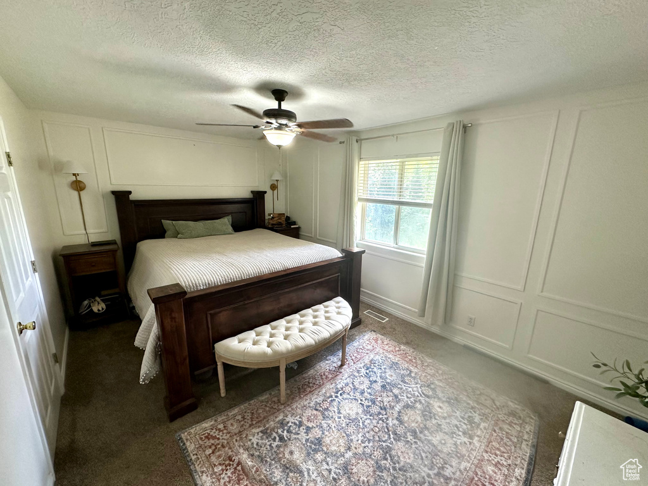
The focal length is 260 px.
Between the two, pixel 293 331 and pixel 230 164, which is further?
pixel 230 164

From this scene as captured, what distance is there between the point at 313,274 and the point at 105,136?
2986mm

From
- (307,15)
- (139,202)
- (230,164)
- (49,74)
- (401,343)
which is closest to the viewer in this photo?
(307,15)

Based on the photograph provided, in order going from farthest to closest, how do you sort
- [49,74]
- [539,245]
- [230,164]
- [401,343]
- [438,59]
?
[230,164], [401,343], [539,245], [49,74], [438,59]

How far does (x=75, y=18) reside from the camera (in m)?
1.12

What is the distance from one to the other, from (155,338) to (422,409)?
1.95 metres

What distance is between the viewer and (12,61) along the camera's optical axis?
1.53m

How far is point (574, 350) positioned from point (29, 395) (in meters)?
3.50

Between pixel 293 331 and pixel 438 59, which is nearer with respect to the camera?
pixel 438 59

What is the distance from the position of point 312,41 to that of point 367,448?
2.31m

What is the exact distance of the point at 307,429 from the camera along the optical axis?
169 cm

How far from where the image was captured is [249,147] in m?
4.18

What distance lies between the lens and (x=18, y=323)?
4.15 ft

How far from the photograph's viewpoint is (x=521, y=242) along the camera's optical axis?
224 cm

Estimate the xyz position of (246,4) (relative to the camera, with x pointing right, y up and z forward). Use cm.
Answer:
(-31, 96, 104)

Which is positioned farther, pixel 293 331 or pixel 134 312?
pixel 134 312

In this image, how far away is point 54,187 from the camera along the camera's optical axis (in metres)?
2.84

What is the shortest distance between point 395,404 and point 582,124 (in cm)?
245

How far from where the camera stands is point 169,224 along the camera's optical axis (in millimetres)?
3441

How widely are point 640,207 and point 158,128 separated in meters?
4.75

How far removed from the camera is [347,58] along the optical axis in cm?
147

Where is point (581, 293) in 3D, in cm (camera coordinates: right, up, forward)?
(199, -39, 199)

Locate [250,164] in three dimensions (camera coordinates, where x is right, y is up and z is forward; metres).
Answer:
(-1.21, 1.29, 4.23)
